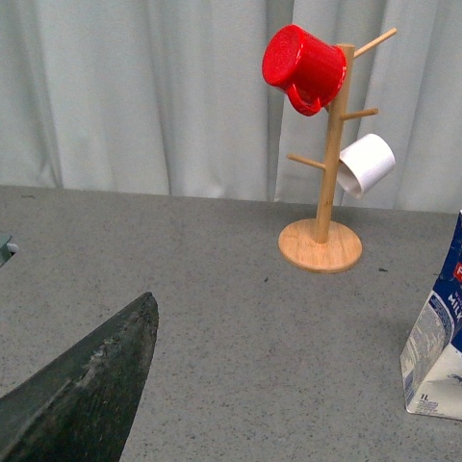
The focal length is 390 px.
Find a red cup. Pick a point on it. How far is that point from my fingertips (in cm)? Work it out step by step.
Where the fingertips would meet: pixel (318, 307), depth ≈ 10.2 cm
Red cup: pixel (304, 66), depth ≈ 40.2 cm
Ahead = object depth − fingertip depth = 40.2 − 10.2 = 30.0 cm
Right of the fingertips ≈ 1.6 cm
Down from the fingertips ≈ -19.7 cm
Straight-line distance = √(ahead² + right² + down²) = √(30.0² + 1.6² + (-19.7)²) = 35.9 cm
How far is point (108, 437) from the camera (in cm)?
7.7
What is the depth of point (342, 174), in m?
0.570
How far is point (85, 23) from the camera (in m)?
0.564
